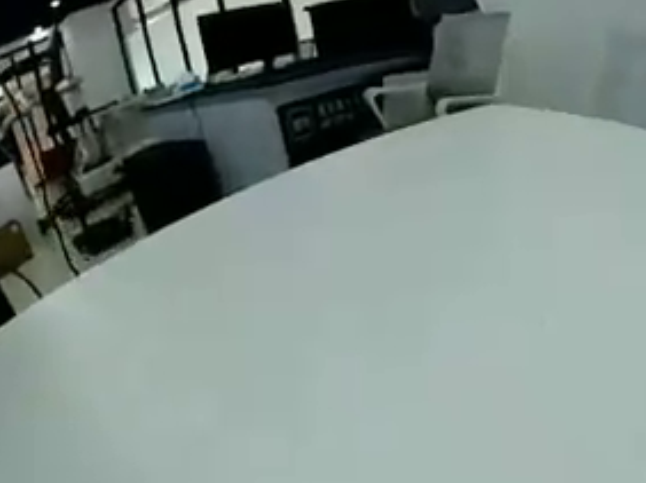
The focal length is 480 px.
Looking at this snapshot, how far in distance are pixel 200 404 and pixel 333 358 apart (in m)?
0.070

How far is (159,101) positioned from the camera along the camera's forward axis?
2.423 m

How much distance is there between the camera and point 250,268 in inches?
13.68

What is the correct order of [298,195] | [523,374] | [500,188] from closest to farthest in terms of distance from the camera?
1. [523,374]
2. [500,188]
3. [298,195]

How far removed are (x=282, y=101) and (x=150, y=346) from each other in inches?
67.92

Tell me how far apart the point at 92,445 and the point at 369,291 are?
0.584ft

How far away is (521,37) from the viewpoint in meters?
2.068

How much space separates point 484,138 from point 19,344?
0.552 meters

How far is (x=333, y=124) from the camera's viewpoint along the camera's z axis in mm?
2033

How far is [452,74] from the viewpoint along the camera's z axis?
1.878m

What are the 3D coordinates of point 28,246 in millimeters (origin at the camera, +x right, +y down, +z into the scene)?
(-2235, -110, 3230)

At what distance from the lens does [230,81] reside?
2.377 meters

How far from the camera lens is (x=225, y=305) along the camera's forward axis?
30.5 cm

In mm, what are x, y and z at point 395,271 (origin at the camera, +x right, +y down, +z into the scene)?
(45, 18, 304)

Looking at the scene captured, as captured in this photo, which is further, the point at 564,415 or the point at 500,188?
the point at 500,188

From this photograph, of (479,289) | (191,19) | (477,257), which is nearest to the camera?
(479,289)

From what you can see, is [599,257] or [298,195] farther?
[298,195]

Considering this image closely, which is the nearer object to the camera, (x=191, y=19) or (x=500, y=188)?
(x=500, y=188)

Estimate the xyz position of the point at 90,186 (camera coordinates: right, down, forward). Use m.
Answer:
(-1.923, -0.564, 3.735)

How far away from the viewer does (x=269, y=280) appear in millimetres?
326

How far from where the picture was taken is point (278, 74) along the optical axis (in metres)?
2.162

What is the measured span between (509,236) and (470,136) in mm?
308

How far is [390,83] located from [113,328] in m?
1.969
